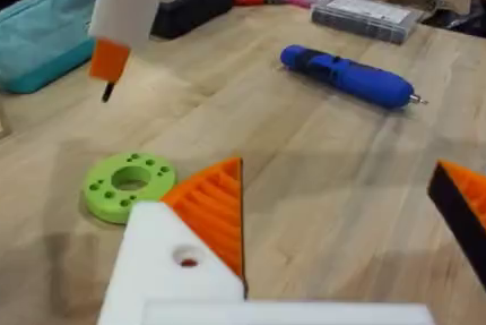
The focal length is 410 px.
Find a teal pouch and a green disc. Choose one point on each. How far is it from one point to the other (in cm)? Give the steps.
Teal pouch: at (31, 44), depth: about 54.5 cm
Green disc: at (130, 179), depth: about 42.1 cm
Offset in the image plane: about 23.8 cm
Depth offset = 54.5 - 42.1 = 12.4 cm
Distance = sqrt(offset in the image plane^2 + depth offset^2) = sqrt(23.8^2 + 12.4^2) = 26.8 cm
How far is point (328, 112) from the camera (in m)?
0.561
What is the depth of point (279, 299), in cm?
32.9
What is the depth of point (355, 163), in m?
0.475
